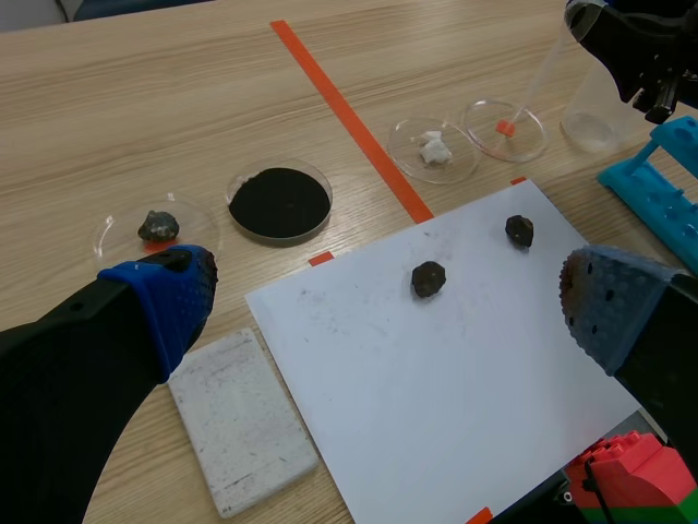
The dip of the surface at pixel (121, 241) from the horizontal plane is 2 degrees.
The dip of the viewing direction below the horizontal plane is 57 degrees.
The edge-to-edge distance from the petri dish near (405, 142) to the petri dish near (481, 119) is 1 centimeter.
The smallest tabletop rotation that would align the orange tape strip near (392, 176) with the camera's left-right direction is 61 degrees.
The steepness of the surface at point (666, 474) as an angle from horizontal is 29 degrees.
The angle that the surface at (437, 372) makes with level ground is 0 degrees.
